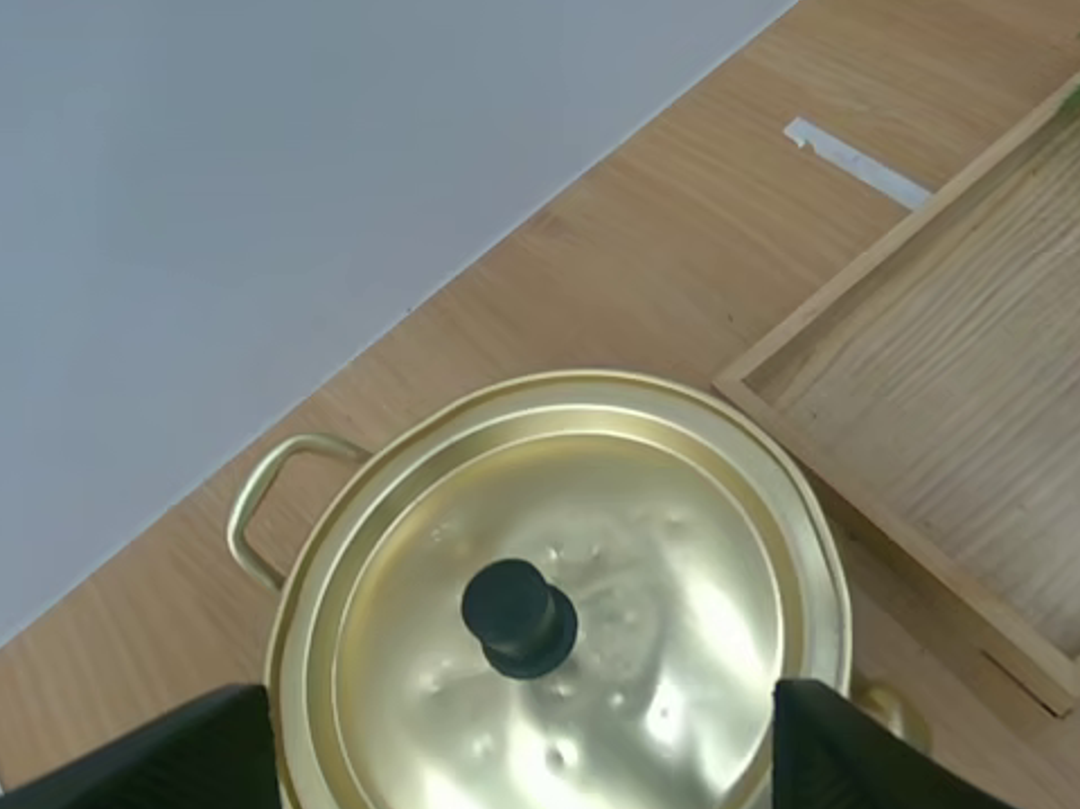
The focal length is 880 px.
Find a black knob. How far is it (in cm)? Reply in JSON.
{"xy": [521, 618], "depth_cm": 21.9}
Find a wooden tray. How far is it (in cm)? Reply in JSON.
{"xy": [1047, 397], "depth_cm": 30.8}
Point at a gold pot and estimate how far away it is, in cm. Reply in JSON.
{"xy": [526, 740], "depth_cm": 23.2}
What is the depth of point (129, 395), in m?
0.34
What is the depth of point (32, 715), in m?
0.36
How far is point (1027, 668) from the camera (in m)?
0.26
